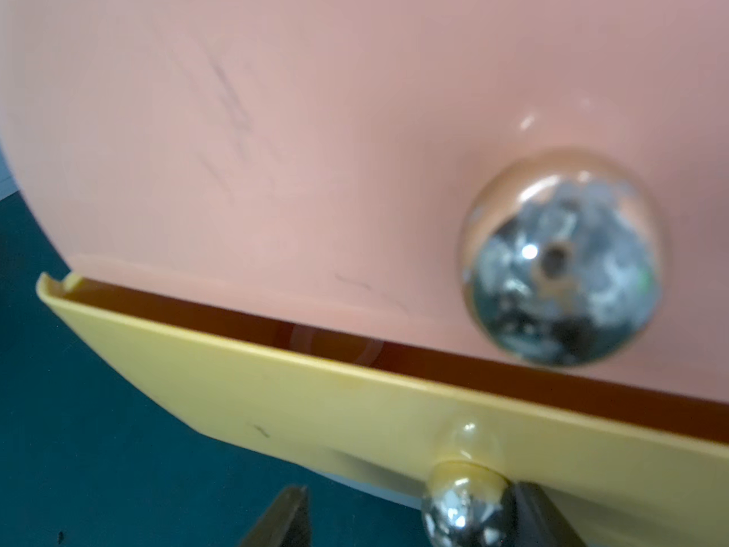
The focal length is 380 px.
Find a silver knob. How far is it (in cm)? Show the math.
Position in the image: (466, 509)
Endpoints: (421, 506), (513, 525)
Apparent size = sqrt((513 - 421)**2 + (525 - 506)**2) = 94 px
Real size ~ 2.1 cm
Distance from the camera = focal length * real size / apparent size = 380 * 2.1 / 94 = 8.5 cm
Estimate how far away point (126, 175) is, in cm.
6.0
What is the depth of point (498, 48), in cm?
4.2
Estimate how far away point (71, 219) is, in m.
0.070
